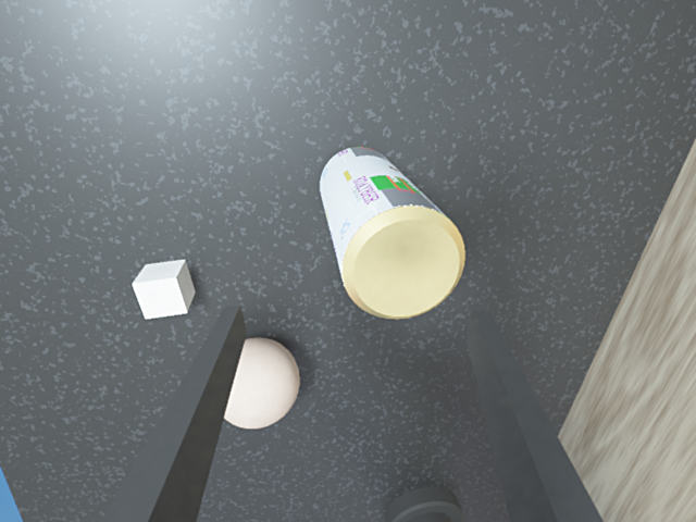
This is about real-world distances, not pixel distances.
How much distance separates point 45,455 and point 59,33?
0.346 m

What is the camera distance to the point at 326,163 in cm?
27.3

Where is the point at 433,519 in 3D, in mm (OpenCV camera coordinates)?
(92, 280, 430)

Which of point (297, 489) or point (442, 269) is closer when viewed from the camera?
point (442, 269)

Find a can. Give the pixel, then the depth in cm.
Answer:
(388, 236), 15.6 cm

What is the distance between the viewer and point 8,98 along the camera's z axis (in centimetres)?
23.2

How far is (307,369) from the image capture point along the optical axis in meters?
0.351

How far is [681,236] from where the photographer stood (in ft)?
1.859

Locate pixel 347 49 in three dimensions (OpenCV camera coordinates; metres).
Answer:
(0.000, -0.130, 0.244)

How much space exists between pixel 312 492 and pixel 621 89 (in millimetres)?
458

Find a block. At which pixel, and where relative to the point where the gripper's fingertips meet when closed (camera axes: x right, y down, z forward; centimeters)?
(164, 288), offset (-12.6, -0.3, 12.6)

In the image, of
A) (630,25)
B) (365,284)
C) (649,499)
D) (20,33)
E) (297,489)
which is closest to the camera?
(365,284)

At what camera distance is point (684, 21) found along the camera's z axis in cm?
26.4

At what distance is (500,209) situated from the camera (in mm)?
307

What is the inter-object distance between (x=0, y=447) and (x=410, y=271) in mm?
404

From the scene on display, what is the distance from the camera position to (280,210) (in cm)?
28.4

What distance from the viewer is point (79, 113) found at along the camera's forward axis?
240mm

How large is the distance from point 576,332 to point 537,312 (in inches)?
2.07

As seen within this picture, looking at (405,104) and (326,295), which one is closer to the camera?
(405,104)

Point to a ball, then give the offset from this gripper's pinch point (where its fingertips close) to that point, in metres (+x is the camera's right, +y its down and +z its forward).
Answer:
(262, 384), offset (-0.062, 0.064, 0.134)
